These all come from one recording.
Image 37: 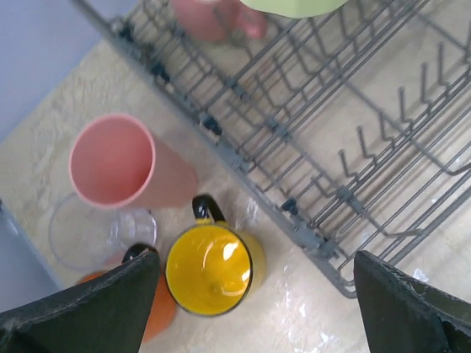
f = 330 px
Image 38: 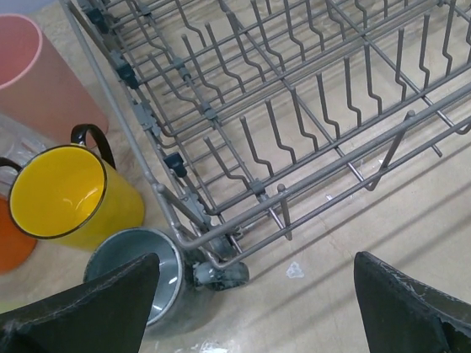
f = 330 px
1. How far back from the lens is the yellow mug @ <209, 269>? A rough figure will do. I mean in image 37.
It's 390mm away.
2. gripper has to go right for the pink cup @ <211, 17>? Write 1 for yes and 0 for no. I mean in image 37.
0
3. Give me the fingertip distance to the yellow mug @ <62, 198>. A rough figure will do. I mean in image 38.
Something like 284mm.
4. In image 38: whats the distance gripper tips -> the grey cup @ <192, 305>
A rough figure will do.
Around 151mm, I'd say.
